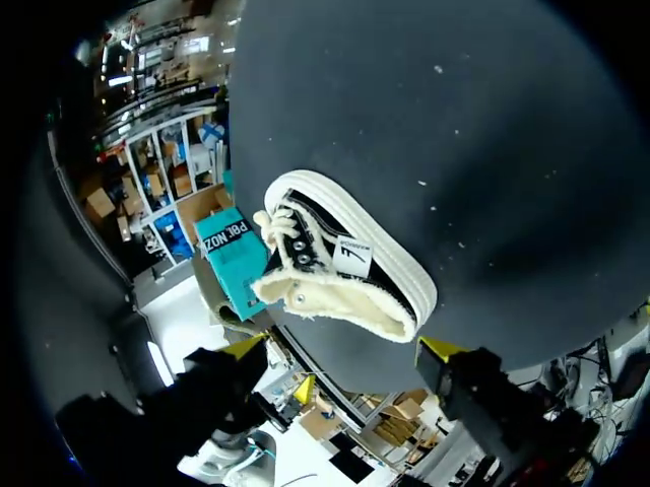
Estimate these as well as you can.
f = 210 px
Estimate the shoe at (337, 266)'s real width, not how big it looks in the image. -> 12.7 cm
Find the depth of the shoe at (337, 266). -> 19.0 cm
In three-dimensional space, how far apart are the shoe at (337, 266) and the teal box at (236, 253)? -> 42.4 cm
